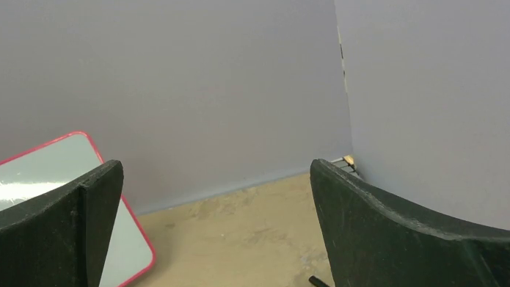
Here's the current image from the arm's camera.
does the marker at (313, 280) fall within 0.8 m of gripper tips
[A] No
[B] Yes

[B]

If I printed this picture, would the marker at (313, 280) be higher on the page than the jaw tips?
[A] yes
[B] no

[B]

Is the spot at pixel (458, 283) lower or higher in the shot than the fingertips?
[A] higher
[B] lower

[B]

